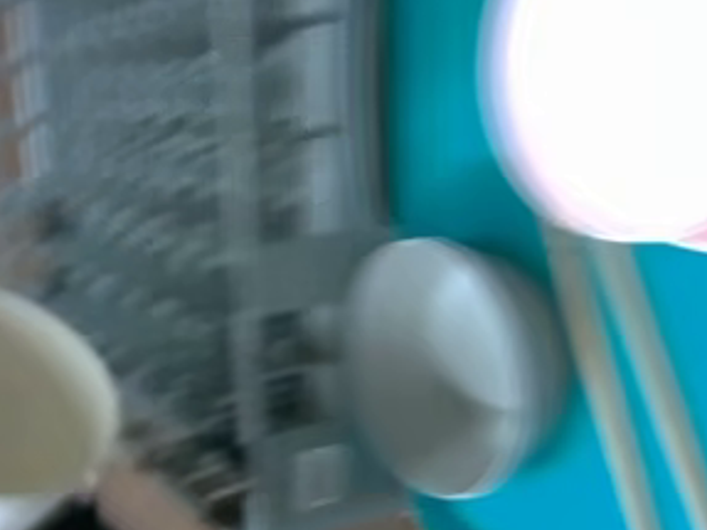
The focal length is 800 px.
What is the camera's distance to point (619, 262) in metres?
0.320

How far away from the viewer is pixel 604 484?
340 mm

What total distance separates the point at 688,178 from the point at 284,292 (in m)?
0.197

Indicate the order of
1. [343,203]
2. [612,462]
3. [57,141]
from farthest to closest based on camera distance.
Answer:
[57,141] > [343,203] > [612,462]

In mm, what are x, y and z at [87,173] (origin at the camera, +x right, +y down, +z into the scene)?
(-233, -80, 754)

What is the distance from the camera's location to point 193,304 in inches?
24.55

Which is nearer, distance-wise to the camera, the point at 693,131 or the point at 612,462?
the point at 693,131

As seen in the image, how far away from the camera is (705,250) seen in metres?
0.269

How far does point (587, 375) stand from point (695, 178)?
0.335 ft

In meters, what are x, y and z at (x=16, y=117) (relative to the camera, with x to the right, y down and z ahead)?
(-0.320, -0.141, 0.824)

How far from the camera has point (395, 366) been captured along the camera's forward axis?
1.340ft

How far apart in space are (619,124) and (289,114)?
0.158 meters

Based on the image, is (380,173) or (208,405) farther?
(208,405)

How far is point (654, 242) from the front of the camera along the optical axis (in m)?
0.309

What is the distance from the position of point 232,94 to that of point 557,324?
176 millimetres

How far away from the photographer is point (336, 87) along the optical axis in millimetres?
393

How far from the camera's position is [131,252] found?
703mm

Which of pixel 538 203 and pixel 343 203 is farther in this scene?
pixel 343 203

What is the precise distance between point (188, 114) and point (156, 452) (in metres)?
0.236

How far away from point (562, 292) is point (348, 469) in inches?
6.22

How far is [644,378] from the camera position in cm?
31.6

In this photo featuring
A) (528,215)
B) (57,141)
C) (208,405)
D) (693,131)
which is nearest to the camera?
(693,131)

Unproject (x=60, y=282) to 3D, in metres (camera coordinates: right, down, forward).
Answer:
(-0.273, 0.018, 0.800)
